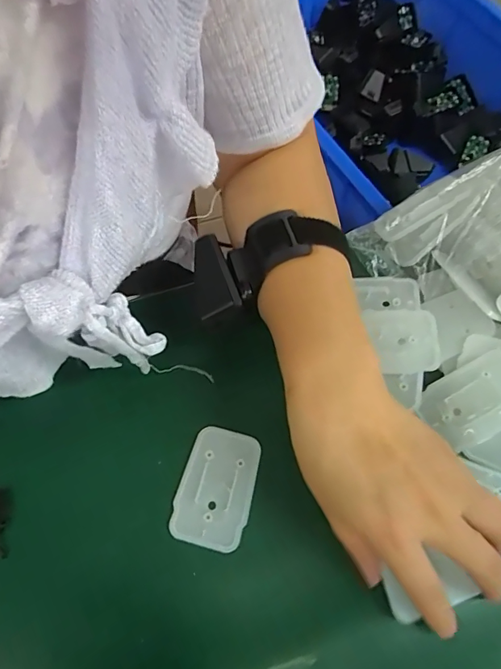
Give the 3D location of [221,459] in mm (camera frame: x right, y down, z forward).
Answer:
(-19, 81, 284)

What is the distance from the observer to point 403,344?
0.295 metres

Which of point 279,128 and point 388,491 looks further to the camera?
point 279,128

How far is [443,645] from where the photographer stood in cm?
25.6

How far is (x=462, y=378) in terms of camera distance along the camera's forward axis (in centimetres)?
28.7

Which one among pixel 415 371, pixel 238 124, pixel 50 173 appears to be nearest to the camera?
pixel 50 173

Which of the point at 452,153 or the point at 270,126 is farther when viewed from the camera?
the point at 452,153

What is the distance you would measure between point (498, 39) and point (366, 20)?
199 millimetres

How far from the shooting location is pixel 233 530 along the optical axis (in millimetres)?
266

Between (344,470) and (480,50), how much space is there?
2.416 feet

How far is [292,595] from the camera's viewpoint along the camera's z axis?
267mm

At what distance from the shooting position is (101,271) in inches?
7.60

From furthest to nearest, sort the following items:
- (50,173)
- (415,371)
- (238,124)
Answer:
(415,371), (238,124), (50,173)

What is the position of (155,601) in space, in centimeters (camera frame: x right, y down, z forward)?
(-6.1, 17.0, 28.1)

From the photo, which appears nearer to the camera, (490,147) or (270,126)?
(270,126)

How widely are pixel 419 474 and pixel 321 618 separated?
0.115 m

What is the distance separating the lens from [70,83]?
0.532ft

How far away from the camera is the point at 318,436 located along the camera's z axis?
8.63 inches

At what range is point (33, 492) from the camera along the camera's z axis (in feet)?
0.942

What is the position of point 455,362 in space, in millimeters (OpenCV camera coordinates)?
(134, 18, 288)

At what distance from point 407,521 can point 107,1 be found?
0.790 ft

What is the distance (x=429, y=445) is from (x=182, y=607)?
0.186m

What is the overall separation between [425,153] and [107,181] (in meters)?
0.620
